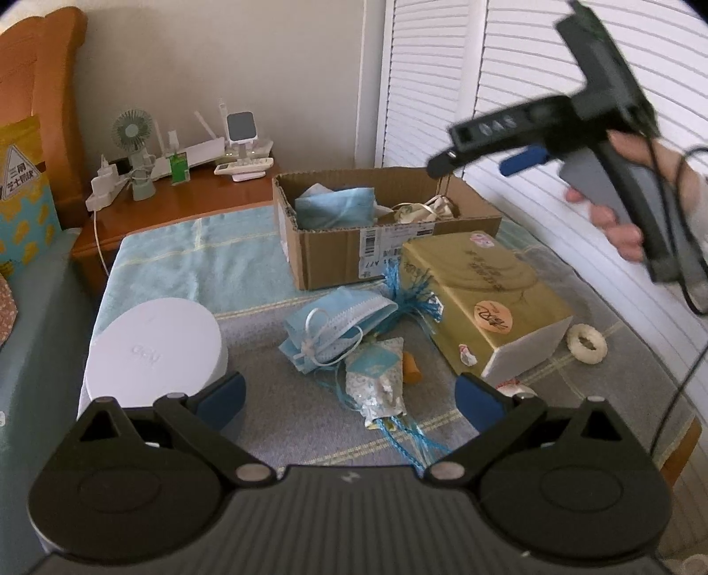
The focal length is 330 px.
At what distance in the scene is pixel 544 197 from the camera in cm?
41.1

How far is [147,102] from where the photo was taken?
2.154 feet

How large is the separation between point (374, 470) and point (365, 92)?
1.03m

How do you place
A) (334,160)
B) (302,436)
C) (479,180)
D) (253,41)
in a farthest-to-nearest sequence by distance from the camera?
(334,160) → (253,41) → (479,180) → (302,436)

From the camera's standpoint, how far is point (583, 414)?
0.07 metres

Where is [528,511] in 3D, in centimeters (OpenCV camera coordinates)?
(3.1, 3.8, 4.3)

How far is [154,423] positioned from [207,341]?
109 mm

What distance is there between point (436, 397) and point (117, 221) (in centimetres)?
66.8

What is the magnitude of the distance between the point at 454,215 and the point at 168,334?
359 mm

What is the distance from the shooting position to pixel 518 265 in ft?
0.86

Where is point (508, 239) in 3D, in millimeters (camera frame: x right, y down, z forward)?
(212, -79, 407)

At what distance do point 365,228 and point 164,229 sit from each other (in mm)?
302

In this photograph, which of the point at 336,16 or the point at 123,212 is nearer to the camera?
the point at 123,212

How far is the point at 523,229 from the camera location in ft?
1.42

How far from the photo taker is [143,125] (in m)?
0.54

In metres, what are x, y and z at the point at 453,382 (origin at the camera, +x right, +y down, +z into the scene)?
(0.079, 0.066, 0.243)

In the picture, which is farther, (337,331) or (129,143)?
(129,143)

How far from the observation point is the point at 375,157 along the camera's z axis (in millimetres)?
1001

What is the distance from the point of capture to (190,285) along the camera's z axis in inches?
12.65

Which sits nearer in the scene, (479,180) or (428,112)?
(479,180)

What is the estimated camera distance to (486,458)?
6.2 centimetres

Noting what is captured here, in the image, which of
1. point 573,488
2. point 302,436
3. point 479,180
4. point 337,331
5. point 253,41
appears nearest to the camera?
point 573,488

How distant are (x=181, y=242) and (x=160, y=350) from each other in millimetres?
253
